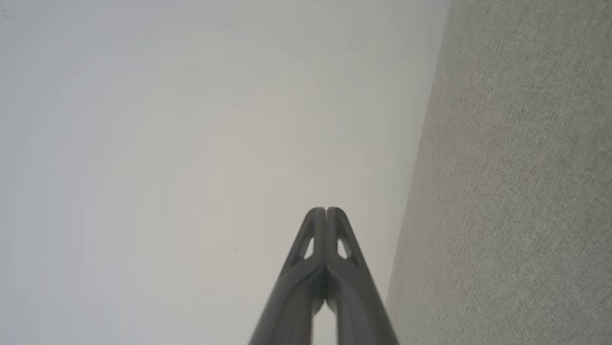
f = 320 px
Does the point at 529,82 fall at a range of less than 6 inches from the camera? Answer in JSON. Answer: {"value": false}
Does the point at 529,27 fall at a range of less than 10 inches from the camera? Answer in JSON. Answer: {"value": true}
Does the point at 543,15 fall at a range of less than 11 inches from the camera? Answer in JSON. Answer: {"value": true}
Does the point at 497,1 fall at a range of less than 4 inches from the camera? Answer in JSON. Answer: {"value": false}
